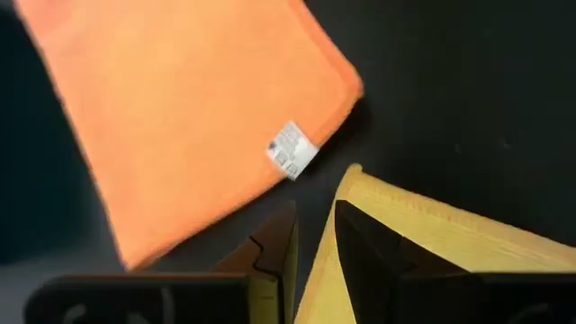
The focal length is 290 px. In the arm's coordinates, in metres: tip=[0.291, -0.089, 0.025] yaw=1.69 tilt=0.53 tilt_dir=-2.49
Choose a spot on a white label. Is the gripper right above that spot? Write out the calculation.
White label: pixel (292, 150)
Where the gripper would land: (331, 210)
Offset right in the image ≈ -0.016 m
Offset up in the image ≈ 0.029 m
Image right, in the arm's axes = (cos(yaw), sin(yaw)) = (cos(1.69), sin(1.69)) = (-0.119, 0.993)
Image up, in the arm's axes = (-sin(yaw), cos(yaw)) = (-0.993, -0.119)
Move = offset right · image right + offset up · image up = -0.016 · (-0.119, 0.993) + 0.029 · (-0.993, -0.119) = (-0.027, -0.019) m
New position = tip + move = (0.291, -0.089) + (-0.027, -0.019) = (0.264, -0.108) m
Length of the move = √((-0.027)² + (-0.019)²) = 0.033 m
Lined up (within 0.02 m)? 0.033 ≥ 0.02, so no
